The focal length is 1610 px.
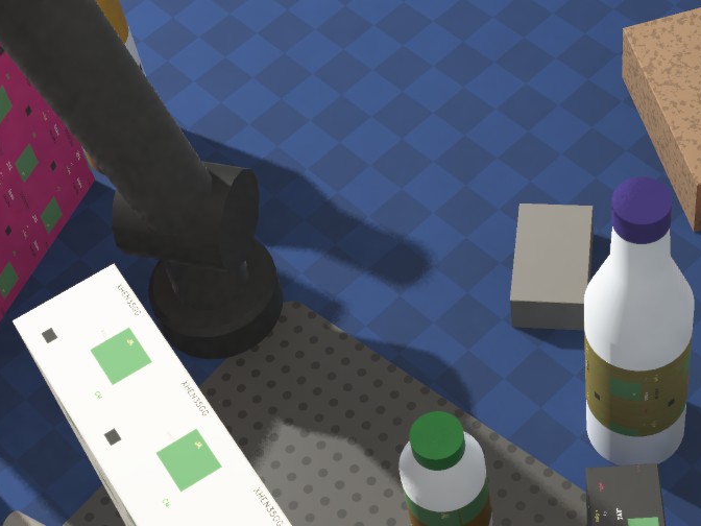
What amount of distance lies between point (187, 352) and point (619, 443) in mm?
290

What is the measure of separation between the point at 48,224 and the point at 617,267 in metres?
0.451

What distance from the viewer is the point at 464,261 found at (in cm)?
108.0

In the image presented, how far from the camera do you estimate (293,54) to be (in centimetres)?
120.8

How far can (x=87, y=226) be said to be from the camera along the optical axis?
1.139 metres

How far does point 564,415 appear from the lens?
1002mm

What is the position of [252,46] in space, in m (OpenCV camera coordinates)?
(-0.074, -0.164, 1.218)

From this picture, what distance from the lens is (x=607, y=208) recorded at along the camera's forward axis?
1.089m

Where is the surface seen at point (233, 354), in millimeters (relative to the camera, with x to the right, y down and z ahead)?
(-77, 60, 1051)

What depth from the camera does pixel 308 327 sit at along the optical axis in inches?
41.86

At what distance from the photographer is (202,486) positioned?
67.3cm

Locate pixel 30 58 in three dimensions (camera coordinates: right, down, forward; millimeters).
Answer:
(-152, -97, 765)

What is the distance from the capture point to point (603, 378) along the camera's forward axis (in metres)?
0.905

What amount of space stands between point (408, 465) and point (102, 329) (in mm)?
238

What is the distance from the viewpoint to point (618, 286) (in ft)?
2.777

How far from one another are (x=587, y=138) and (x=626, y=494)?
1.104 ft

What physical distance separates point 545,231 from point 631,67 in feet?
0.499
